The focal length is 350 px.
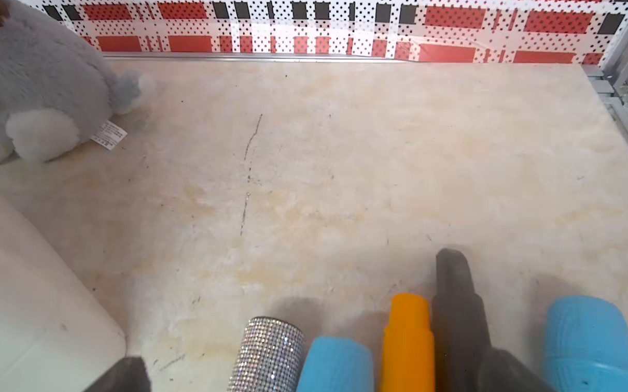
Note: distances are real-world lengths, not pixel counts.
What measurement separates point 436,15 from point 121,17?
1.424 ft

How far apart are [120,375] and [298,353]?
0.474 feet

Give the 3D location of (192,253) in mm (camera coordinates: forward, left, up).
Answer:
(289, 101, -44)

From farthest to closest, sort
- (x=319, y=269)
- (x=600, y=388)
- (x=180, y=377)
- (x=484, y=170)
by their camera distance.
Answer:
1. (x=484, y=170)
2. (x=319, y=269)
3. (x=180, y=377)
4. (x=600, y=388)

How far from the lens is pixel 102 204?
325 mm

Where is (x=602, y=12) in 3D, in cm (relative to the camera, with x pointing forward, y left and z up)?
(39.4, -32.6, 19.5)

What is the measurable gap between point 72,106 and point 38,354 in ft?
0.806

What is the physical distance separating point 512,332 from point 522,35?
34.8 centimetres

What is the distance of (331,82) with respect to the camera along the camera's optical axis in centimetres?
42.1

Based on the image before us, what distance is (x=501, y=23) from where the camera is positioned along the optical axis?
0.420m

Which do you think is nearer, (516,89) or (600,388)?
(600,388)

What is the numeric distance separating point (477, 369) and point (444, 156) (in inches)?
7.62

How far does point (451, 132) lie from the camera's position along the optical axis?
0.359 meters

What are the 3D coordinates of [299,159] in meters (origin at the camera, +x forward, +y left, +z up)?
(0.347, 0.014, 0.035)

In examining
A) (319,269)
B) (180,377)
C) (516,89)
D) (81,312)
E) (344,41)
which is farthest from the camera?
(344,41)

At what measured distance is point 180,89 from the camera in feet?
1.401

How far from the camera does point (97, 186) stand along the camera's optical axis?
33.9 cm

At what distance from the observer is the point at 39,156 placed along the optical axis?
0.348 m

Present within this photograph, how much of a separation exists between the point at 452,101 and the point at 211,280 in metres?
0.304

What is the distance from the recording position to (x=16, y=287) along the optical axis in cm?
16.3

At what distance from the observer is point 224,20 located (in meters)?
0.478

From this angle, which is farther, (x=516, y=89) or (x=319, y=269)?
(x=516, y=89)

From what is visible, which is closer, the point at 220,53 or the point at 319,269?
the point at 319,269
